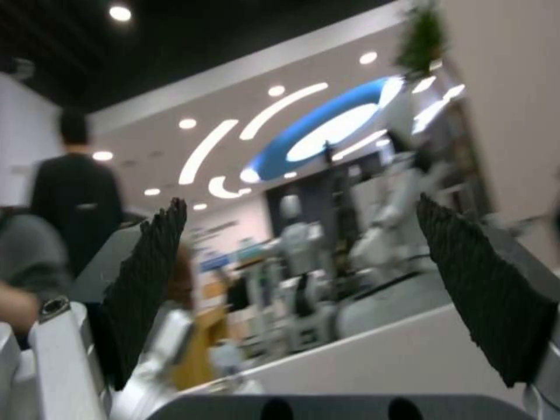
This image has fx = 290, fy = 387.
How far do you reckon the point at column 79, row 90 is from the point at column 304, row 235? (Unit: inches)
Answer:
131.3 in
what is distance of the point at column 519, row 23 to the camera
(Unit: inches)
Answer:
55.2 in
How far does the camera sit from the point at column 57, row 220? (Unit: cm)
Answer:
131.0 cm
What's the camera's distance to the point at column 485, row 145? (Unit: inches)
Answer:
72.1 in
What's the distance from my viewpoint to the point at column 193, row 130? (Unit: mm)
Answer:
4498 mm
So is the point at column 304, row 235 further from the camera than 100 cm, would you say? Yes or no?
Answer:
yes
